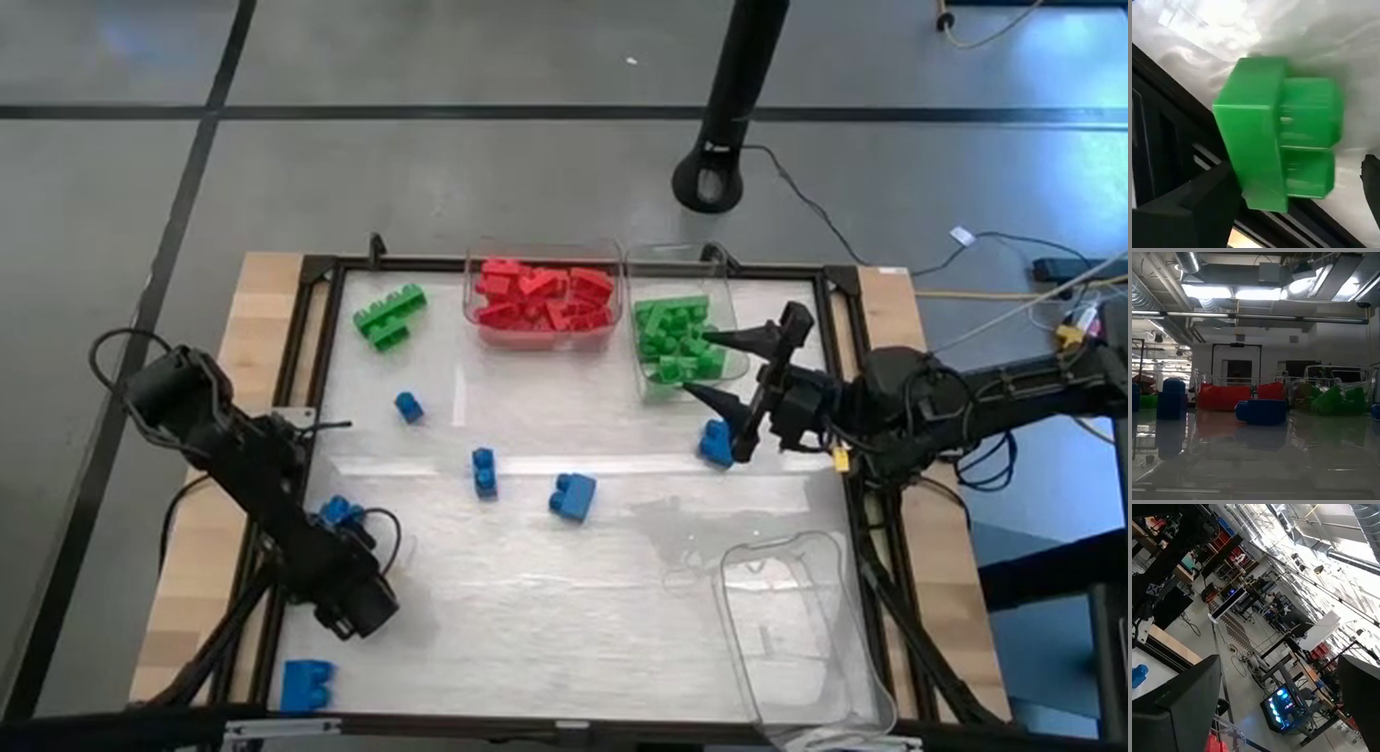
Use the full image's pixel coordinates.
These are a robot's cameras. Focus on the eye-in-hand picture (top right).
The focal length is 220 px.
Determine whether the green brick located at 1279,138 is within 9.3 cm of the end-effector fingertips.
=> yes
